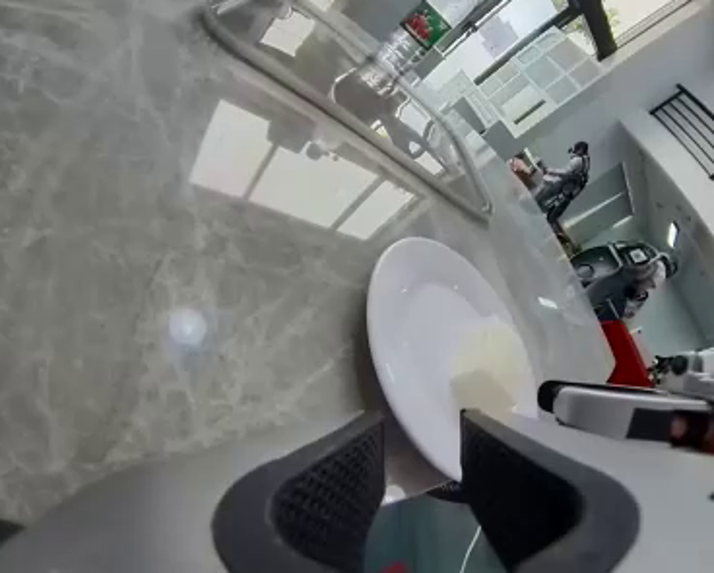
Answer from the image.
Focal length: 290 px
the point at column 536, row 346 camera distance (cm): 26
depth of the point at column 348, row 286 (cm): 15
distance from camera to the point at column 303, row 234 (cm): 14
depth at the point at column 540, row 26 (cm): 227
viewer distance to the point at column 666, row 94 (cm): 244
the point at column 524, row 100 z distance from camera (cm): 238
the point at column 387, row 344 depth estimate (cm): 13
